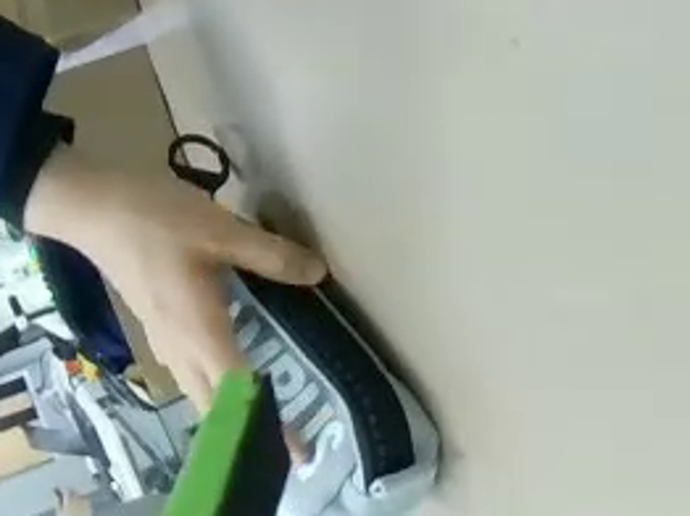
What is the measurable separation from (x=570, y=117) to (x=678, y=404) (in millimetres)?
102

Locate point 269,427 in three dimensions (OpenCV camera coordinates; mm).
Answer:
(-12, 26, 142)

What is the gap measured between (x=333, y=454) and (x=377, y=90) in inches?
7.13

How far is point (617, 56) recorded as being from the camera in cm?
25.9

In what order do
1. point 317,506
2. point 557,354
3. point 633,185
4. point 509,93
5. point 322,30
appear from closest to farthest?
1. point 633,185
2. point 509,93
3. point 557,354
4. point 322,30
5. point 317,506

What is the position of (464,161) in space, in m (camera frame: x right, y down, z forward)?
(0.045, -0.036, 0.352)

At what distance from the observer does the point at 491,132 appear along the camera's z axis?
32.8 centimetres

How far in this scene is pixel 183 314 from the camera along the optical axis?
477 mm

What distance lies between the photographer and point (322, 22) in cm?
40.9

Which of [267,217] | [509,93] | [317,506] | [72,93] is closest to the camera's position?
[509,93]

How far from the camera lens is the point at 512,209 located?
1.104 feet

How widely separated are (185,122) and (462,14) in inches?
13.72

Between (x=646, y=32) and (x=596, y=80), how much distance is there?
1.11 inches

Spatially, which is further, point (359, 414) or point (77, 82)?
point (77, 82)

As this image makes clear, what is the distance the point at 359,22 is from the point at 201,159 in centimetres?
26.3

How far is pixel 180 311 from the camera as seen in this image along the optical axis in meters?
0.48

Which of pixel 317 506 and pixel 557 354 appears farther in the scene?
pixel 317 506

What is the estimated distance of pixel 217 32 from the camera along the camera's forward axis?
1.705 ft

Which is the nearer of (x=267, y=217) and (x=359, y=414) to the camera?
(x=359, y=414)

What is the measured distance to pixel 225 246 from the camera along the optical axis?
1.582 feet

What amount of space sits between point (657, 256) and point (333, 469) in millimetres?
230

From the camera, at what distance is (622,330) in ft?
1.01

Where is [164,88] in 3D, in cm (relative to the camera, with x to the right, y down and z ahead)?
(-12.8, -11.6, 64.6)
